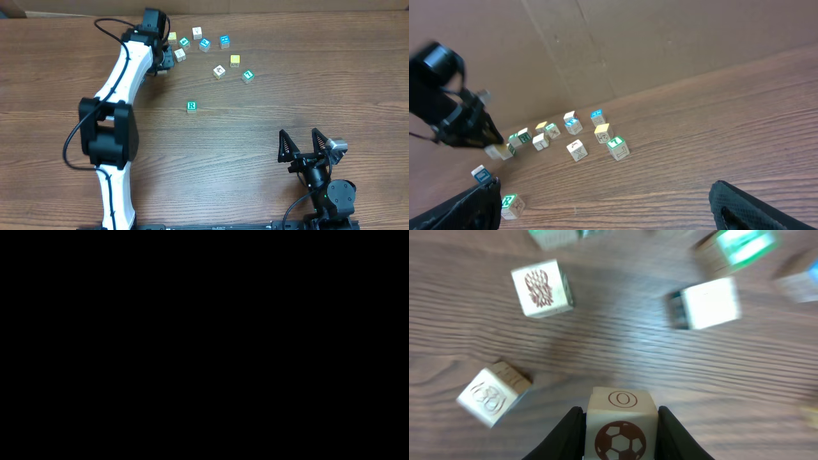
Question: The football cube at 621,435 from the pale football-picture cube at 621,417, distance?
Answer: 7 mm

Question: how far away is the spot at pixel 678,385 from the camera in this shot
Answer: 175 mm

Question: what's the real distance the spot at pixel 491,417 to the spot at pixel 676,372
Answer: 142 mm

